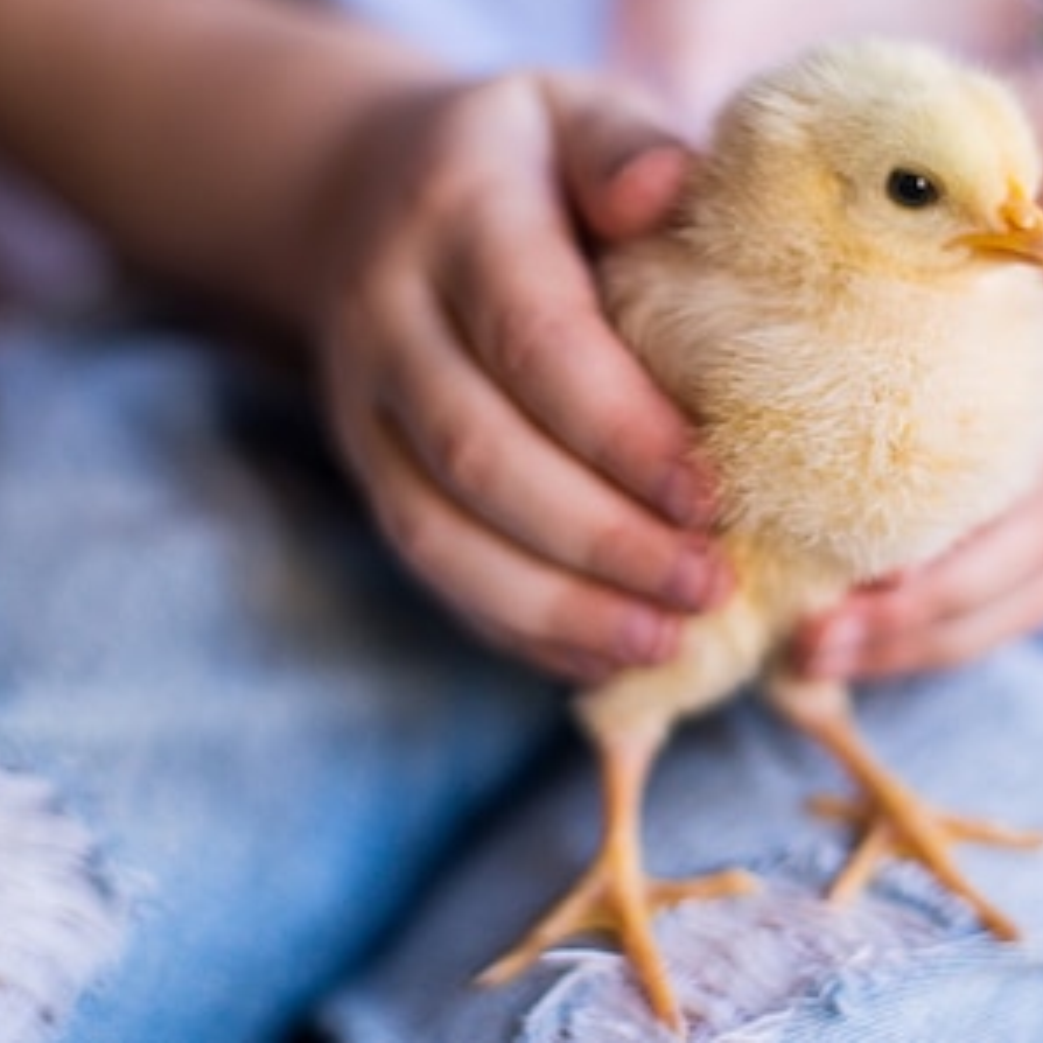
Query: Could you tell me whether the yellow chick at <831, 414> would fit into a gap 0.025 metres wide? Format: JSON
Result: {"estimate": false}
Query: Could you tell me how long the yellow chick at <831, 414> is in the real world in m? Format: JSON
Result: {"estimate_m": 0.100}
